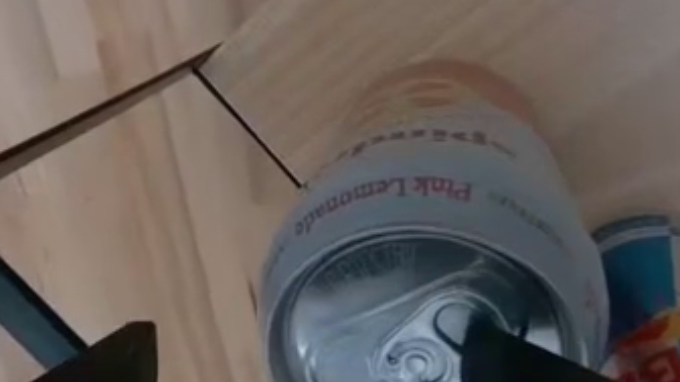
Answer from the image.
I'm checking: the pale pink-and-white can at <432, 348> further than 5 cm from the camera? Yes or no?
Yes.
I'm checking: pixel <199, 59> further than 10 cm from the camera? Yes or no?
Yes.
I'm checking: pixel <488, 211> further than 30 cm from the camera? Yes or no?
No.
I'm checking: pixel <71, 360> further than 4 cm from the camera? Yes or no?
Yes.
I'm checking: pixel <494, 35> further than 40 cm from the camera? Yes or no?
No.
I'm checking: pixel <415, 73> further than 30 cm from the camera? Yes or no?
No.
